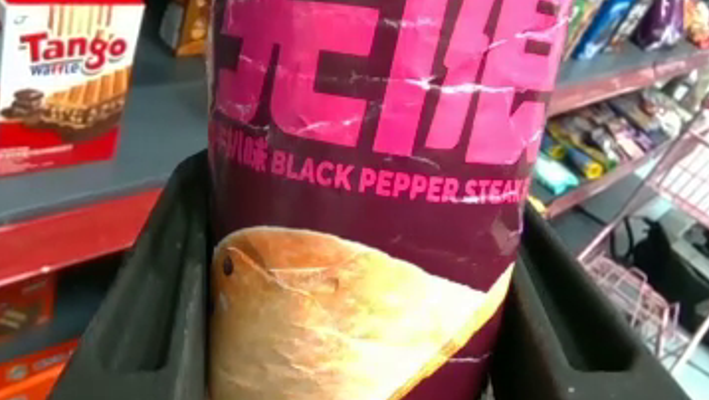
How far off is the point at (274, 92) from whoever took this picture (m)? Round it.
0.08m.
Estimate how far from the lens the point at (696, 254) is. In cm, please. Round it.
196cm.
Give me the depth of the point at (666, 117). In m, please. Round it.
2.06m.
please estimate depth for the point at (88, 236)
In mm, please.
433mm.
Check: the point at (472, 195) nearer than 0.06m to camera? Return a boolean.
False
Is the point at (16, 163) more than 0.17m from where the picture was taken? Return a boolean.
True
